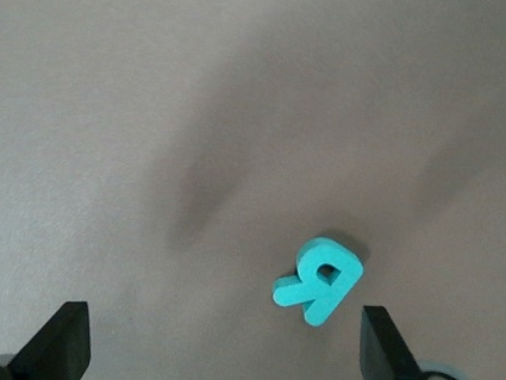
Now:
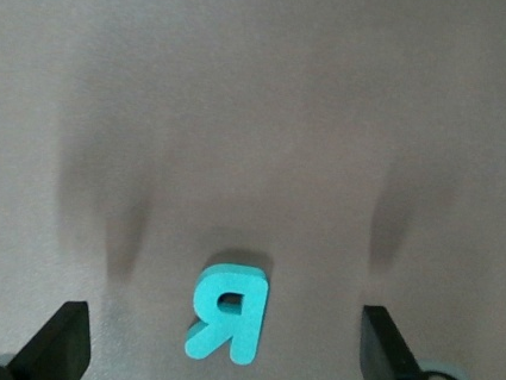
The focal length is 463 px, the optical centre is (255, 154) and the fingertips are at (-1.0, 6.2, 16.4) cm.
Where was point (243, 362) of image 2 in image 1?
[314, 324]
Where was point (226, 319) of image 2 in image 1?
[317, 284]
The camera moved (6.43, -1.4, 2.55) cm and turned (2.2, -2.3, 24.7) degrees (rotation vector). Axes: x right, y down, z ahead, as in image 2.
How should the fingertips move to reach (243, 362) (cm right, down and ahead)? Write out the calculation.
Same point in image 1: (314, 324)
Lens distortion: small
Corrected for the turn = (314, 324) rotated by (-2.2, 2.3, -24.7) degrees = (405, 300)
Disparity in x = 405 − 243 = 162 px
Pixels from centre = 405 − 255 = 150 px
Depth = (focal length × move right − pixels from centre × move ahead) / disparity = (463 × 6.43 − 150 × 2.55) / 162 = (2977.09 − 382.5) / 162 = 2594.59 / 162 = 16.0 cm
Right of the camera = (x − centre x) × depth / focal length = (243 − 255) × 16.0 / 463 = -0.4 cm
Down from the camera = (y − centre y) × depth / focal length = (362 − 154) × 16.0 / 463 = 7.2 cm
Offset = (right, down, depth) − fingertips = (-0.4, 7.2, 16.0) − (-1.0, 6.2, 16.4) = (0.6, 1.0, -0.4) cm
Between the fingers? maybe
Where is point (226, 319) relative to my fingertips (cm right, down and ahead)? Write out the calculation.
Same point in image 1: (317, 284)
Lens distortion: small
Corrected for the turn = (317, 284) rotated by (-2.2, 2.3, -24.7) degrees = (390, 261)
Disparity in x = 390 − 226 = 164 px
Pixels from centre = 390 − 255 = 135 px
Depth = (focal length × move right − pixels from centre × move ahead) / disparity = (463 × 6.43 − 135 × 2.55) / 164 = (2977.09 − 344.25) / 164 = 2632.84 / 164 = 16.1 cm
Right of the camera = (x − centre x) × depth / focal length = (226 − 255) × 16.1 / 463 = -1.0 cm
Down from the camera = (y − centre y) × depth / focal length = (319 − 154) × 16.1 / 463 = 5.7 cm
Offset = (right, down, depth) − fingertips = (-1.0, 5.7, 16.1) − (-1.0, 6.2, 16.4) = (0.0, -0.5, -0.3) cm
Between the fingers? yes
